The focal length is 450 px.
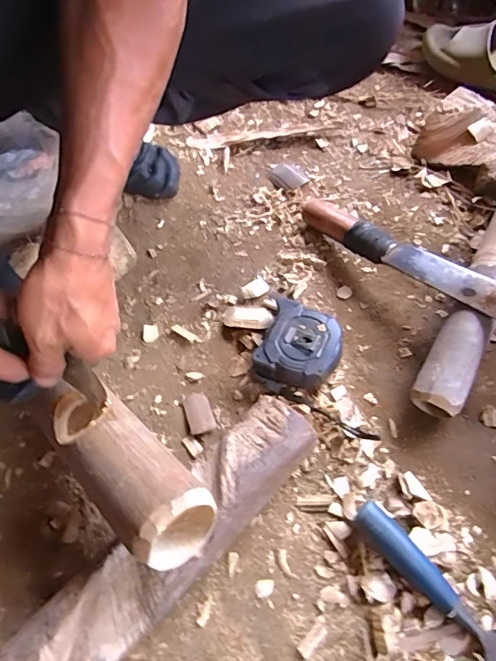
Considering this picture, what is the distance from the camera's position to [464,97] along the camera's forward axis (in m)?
0.60

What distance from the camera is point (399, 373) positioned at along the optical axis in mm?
461

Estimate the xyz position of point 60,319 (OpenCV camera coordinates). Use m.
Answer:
(-0.123, -0.007, 0.322)

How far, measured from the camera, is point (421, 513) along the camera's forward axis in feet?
1.25

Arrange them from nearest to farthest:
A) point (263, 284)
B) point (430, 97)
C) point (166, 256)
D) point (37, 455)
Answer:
point (37, 455), point (263, 284), point (166, 256), point (430, 97)

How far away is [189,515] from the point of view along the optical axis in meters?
0.35

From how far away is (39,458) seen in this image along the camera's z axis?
1.503 feet

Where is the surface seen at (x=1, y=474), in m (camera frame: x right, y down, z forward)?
(-0.230, 0.136, 0.453)

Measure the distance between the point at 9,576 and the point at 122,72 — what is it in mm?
402

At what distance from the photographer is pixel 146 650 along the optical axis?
0.36 metres

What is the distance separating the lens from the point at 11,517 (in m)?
0.43

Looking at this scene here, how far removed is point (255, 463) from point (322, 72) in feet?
1.17

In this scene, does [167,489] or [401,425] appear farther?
[401,425]

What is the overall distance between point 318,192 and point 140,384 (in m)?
0.35

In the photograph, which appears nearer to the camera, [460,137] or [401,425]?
[401,425]

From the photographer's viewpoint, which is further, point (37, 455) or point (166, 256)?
point (166, 256)

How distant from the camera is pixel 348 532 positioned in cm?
37.9

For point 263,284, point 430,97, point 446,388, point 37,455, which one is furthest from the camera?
point 430,97

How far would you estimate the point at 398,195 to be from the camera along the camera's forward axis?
0.61 metres

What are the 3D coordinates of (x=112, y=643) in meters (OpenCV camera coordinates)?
(-0.095, 0.224, 0.330)

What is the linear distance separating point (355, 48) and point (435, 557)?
450 mm

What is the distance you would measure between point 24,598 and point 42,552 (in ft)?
0.12

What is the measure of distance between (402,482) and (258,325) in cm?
21.6
